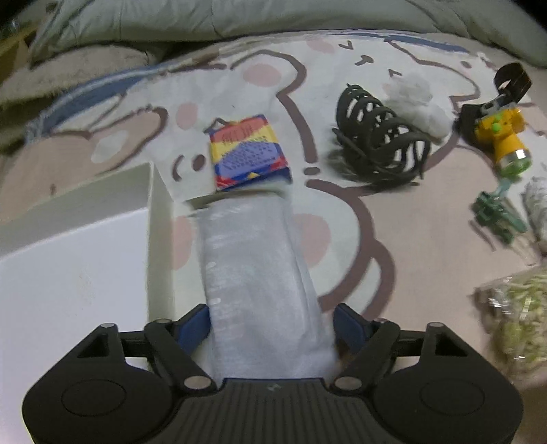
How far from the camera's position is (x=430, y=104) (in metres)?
0.20

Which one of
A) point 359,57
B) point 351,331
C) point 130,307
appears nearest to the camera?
point 351,331

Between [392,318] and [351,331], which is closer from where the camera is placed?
[351,331]

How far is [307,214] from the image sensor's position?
0.19 meters

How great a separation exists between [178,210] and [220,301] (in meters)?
0.11

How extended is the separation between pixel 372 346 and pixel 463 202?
176mm

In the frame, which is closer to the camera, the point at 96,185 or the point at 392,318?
the point at 392,318

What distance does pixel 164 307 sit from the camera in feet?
0.49

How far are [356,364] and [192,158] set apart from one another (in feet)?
0.78

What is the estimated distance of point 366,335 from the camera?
10.5cm

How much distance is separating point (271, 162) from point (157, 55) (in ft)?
1.56

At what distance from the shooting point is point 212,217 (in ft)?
0.55

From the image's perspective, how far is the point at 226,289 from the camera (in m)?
0.14

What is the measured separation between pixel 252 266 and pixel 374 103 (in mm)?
152

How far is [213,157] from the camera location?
0.698ft

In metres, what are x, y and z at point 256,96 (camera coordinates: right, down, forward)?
(-0.018, -0.174, 0.253)

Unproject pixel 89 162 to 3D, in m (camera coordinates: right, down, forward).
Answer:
(-0.240, -0.114, 0.255)

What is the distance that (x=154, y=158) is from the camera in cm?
24.4

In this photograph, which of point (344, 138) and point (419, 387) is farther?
point (344, 138)

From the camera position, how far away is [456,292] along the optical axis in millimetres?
144

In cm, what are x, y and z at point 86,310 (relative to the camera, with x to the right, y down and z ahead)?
(-15.7, 5.2, 16.8)

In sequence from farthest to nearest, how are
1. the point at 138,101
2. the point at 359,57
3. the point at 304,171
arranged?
the point at 138,101, the point at 359,57, the point at 304,171

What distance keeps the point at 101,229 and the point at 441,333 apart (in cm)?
26.6
